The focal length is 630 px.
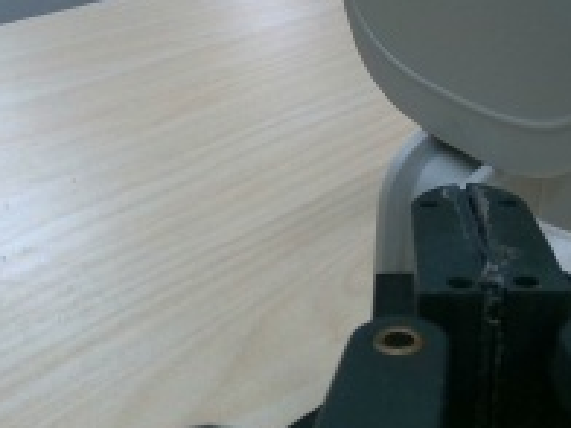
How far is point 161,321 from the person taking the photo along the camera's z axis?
0.23 m

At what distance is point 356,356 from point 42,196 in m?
0.25

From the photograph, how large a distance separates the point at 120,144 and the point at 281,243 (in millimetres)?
111

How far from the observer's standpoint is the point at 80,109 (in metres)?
0.35

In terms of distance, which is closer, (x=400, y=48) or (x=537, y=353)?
(x=537, y=353)

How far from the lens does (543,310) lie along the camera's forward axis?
0.249 feet

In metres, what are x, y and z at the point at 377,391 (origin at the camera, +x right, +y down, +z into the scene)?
(0.009, 0.018, 0.064)

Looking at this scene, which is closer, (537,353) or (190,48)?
(537,353)

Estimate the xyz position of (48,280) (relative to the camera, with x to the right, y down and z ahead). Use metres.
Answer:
(-0.085, 0.024, 0.255)

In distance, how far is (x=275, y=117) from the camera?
333 mm

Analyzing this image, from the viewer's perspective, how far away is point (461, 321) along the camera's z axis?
0.256 feet

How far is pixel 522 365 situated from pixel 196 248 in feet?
0.64

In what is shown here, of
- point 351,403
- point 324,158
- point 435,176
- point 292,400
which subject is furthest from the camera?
point 324,158

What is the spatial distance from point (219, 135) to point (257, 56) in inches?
3.50

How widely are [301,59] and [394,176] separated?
26.3 centimetres

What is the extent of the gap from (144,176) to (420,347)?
247 mm

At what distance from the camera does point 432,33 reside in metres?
0.12

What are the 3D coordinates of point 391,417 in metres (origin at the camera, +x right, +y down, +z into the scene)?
(0.010, 0.019, 0.060)

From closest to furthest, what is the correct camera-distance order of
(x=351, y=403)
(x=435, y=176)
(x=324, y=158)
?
(x=351, y=403) < (x=435, y=176) < (x=324, y=158)

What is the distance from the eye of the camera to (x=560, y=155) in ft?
0.37

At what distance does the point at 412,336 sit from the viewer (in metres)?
0.07

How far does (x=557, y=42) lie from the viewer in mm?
100

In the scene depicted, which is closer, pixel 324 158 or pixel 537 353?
pixel 537 353
